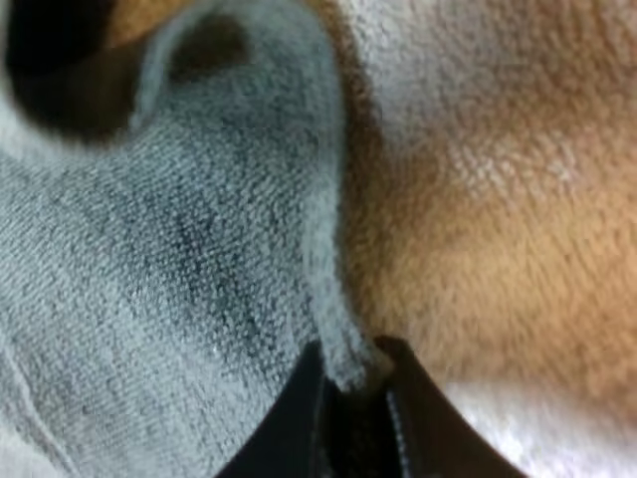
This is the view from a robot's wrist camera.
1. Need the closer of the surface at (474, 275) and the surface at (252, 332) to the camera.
The surface at (474, 275).
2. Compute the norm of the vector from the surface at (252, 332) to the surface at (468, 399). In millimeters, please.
52 mm.
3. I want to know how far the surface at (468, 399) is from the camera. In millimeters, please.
124 mm.
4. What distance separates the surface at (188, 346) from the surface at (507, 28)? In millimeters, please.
104 mm.
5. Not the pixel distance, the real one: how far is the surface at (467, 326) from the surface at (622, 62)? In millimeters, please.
55 mm.
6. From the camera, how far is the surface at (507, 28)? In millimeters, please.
109 mm.
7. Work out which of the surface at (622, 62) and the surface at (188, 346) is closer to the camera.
The surface at (622, 62).
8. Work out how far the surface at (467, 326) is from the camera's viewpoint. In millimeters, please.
121 mm.
